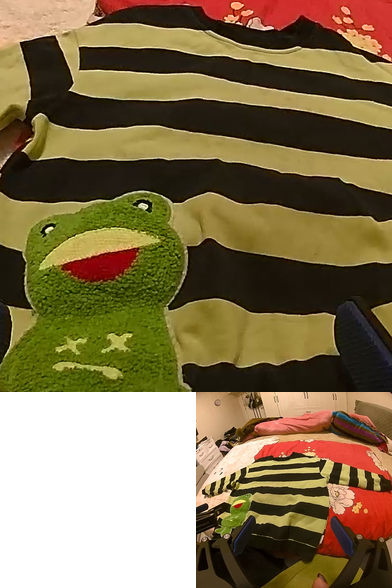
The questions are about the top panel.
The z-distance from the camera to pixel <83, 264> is 9.4 in.
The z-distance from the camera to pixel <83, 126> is 12.9 in.
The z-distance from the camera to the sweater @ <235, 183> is 11.9 in.
